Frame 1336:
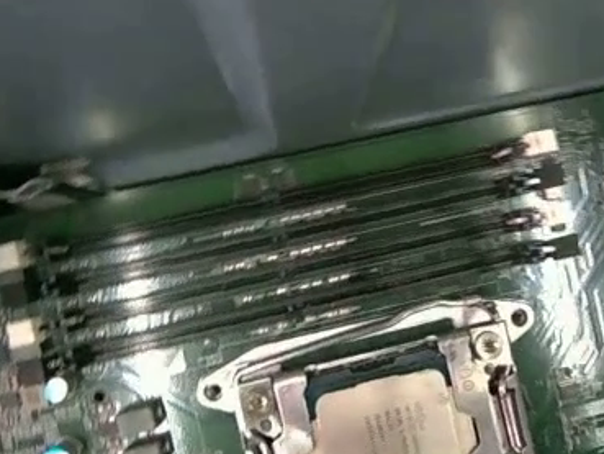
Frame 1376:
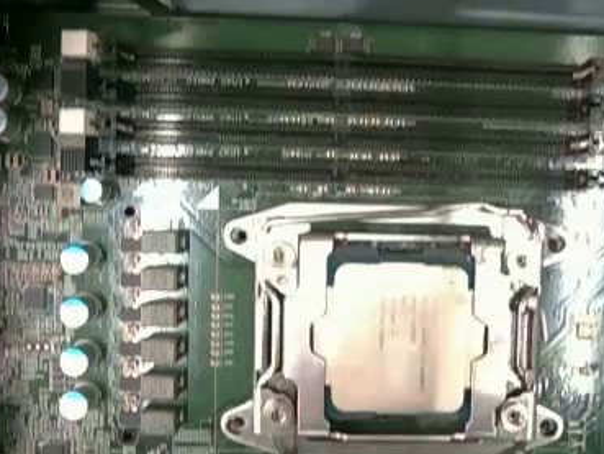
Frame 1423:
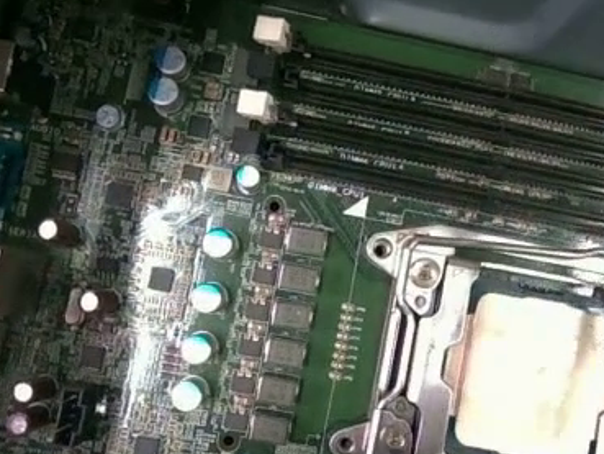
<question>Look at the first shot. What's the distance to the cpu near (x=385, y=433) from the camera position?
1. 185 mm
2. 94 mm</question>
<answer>1.</answer>
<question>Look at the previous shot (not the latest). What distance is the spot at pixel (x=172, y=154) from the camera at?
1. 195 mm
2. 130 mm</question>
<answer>1.</answer>
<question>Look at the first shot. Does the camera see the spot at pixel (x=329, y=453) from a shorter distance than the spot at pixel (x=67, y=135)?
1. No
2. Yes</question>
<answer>1.</answer>
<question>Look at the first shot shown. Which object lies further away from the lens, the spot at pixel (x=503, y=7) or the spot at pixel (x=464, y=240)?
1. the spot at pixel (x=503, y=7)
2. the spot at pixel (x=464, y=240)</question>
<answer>2.</answer>
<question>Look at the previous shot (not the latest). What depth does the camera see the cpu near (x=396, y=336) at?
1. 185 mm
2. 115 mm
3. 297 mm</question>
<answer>1.</answer>
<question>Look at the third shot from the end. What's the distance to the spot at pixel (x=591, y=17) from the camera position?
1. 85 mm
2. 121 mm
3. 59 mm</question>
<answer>2.</answer>
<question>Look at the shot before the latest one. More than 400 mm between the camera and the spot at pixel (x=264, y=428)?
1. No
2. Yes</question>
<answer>1.</answer>
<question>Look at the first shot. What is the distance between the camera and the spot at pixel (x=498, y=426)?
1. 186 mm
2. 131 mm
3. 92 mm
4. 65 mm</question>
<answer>1.</answer>
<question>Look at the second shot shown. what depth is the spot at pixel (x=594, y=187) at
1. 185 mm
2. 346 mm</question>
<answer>1.</answer>
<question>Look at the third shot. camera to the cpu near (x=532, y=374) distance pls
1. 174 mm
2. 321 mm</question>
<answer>1.</answer>
